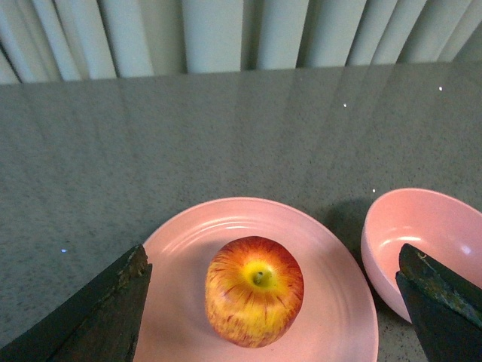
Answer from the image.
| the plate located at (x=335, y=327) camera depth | 241 millimeters |
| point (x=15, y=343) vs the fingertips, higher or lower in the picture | lower |
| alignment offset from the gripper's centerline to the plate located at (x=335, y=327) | 68 millimeters to the right; 151 millimeters down |
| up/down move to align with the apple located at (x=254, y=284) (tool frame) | 85 millimeters down |
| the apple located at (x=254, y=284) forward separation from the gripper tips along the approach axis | 60 millimeters |
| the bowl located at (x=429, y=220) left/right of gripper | right |
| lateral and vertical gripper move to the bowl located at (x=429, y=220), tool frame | 181 millimeters to the right; 110 millimeters down |
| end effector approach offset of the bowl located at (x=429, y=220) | 163 millimeters |
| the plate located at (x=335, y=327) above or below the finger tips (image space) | below |
